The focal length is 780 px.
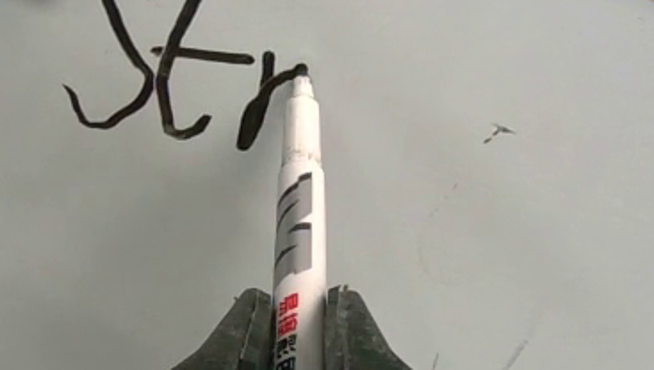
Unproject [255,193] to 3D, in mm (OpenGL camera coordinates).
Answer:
(-19, -2, -208)

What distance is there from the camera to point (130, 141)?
0.20 m

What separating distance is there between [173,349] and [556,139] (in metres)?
0.13

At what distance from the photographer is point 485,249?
0.22 meters

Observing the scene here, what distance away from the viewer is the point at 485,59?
0.19 metres

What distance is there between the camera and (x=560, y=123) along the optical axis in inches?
7.75

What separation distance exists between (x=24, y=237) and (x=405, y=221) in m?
0.10

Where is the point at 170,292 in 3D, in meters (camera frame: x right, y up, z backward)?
(-0.046, -0.032, -0.227)

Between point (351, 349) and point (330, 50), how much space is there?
0.10 metres

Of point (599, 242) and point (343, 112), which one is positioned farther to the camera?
point (599, 242)

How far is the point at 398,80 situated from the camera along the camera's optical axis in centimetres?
19.0

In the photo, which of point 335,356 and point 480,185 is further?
point 480,185

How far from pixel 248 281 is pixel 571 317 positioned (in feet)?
0.33

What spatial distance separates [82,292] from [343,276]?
7.6cm

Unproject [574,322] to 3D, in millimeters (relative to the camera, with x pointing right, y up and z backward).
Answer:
(77, -43, -236)

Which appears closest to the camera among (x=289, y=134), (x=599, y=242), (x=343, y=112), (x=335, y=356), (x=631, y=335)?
(x=335, y=356)

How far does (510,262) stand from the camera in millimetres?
222

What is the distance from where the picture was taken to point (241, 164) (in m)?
0.20

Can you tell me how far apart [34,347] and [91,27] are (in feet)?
0.36

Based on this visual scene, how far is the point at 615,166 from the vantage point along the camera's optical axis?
0.20m

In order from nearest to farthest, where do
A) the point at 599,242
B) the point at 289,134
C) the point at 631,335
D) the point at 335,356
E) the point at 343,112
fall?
the point at 335,356 < the point at 289,134 < the point at 343,112 < the point at 599,242 < the point at 631,335

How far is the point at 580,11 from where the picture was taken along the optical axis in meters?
0.18

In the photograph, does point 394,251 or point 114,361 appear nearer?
point 394,251
